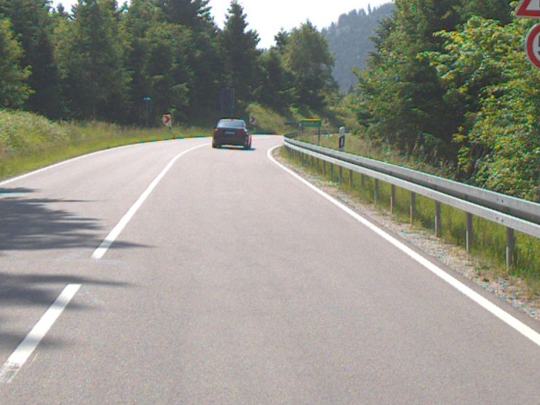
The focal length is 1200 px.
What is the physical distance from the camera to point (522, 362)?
7656mm

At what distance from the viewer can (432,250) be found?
1439 cm

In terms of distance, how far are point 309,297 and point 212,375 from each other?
10.6 ft

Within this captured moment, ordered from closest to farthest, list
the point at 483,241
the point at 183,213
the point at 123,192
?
the point at 483,241 < the point at 183,213 < the point at 123,192

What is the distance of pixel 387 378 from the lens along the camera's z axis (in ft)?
23.6

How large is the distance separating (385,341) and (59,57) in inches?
2649

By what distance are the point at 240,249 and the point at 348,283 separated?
110 inches

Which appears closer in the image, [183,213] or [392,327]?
[392,327]

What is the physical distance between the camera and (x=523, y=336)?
28.3 ft

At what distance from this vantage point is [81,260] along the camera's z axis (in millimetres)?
12326

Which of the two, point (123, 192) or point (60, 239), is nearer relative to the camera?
point (60, 239)

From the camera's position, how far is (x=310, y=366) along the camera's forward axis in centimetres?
754

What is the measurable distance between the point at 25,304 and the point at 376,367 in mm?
3385

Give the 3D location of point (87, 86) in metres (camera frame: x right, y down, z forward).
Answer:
(-11.89, -7.14, 77.85)

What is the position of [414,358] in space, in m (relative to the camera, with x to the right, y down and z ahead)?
(0.91, 0.94, 7.77)

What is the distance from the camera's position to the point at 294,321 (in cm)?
912

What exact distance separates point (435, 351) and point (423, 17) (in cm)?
4036

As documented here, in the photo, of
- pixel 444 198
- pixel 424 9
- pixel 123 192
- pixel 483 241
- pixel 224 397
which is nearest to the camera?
pixel 224 397

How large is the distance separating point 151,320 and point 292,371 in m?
1.92

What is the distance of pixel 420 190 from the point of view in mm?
19755

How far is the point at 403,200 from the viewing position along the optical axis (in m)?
20.6

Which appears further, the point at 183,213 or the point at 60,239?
the point at 183,213

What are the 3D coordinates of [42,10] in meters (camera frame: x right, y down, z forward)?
(-14.90, -11.94, 77.90)
